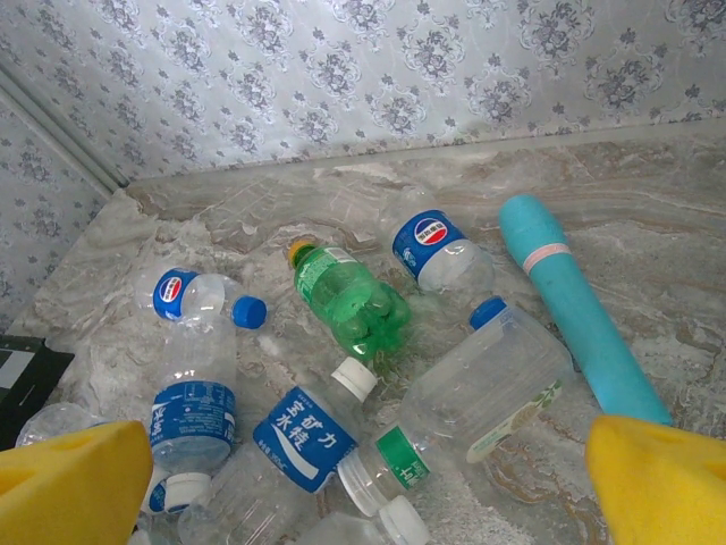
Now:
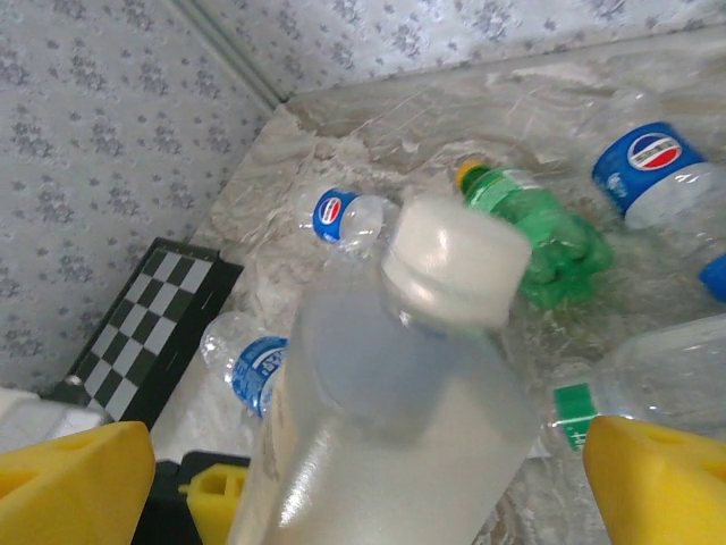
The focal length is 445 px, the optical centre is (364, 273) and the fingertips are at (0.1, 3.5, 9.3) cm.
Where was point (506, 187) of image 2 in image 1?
[327, 262]
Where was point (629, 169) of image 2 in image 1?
[415, 245]
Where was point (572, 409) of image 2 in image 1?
[394, 452]
